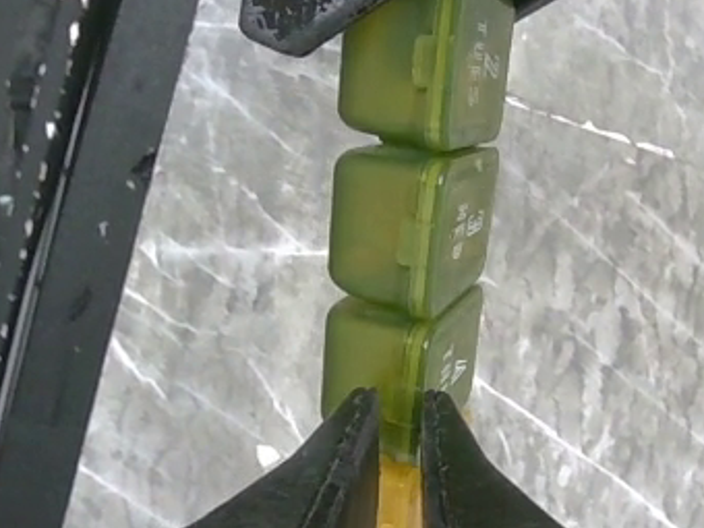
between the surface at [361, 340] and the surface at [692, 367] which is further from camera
surface at [692, 367]
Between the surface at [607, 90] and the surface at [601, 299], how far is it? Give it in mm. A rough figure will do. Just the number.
92
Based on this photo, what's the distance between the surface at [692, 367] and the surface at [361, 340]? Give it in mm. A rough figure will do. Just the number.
269
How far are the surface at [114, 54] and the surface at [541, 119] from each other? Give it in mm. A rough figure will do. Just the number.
177
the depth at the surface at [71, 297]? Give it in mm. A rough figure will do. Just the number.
344
